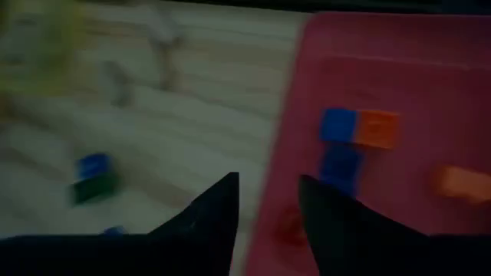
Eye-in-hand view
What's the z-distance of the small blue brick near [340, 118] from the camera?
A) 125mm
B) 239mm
B
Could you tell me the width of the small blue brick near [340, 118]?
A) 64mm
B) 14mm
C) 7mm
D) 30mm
D
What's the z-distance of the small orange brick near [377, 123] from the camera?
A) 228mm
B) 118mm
A
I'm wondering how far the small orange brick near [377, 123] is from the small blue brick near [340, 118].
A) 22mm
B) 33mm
B
